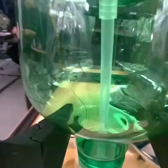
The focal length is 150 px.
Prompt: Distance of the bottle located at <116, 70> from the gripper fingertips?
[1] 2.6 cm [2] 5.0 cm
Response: [2]

